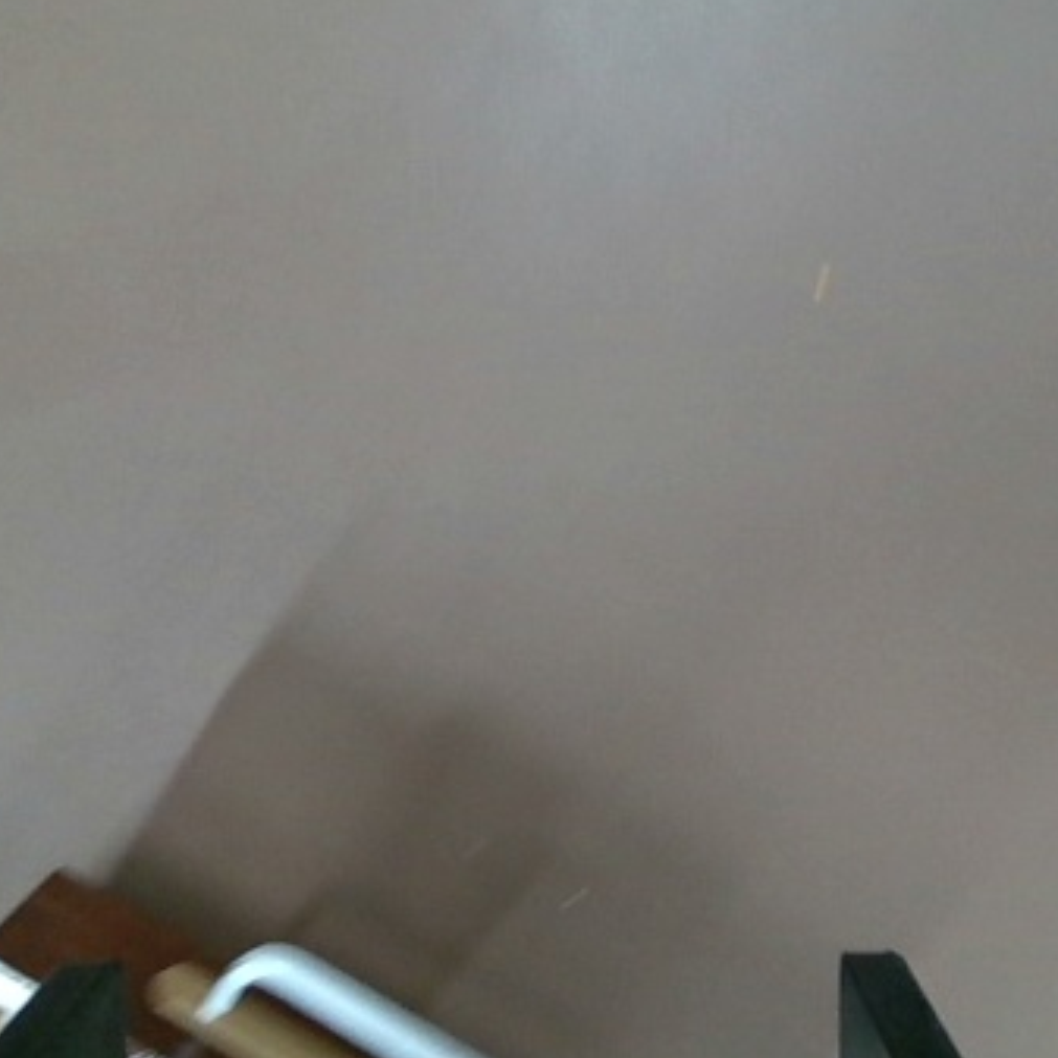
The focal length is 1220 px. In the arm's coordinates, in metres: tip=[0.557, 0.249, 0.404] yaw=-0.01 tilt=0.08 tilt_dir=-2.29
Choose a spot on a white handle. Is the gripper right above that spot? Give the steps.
White handle: pixel (406, 1043)
Spot straight below the gripper: (575, 514)
Error right in the picture ≈ -0.063 m
Error up in the picture ≈ -0.184 m
Picture right, in the arm's axes = (cos(yaw), sin(yaw)) = (cos(-0.01), sin(-0.01)) = (1.000, -0.010)
Picture up, in the arm's axes = (-sin(yaw), cos(yaw)) = (0.010, 1.000)
Move = error right · picture right + error up · picture up = -0.063 · (1.000, -0.010) + (-0.184) · (0.010, 1.000) = (-0.065, -0.183) m
New position = tip + move = (0.557, 0.249) + (-0.065, -0.183) = (0.492, 0.066) m
Length of the move = √((-0.065)² + (-0.183)²) = 0.194 m
Lined up (within 0.02 m)? 0.194 ≥ 0.02, so no
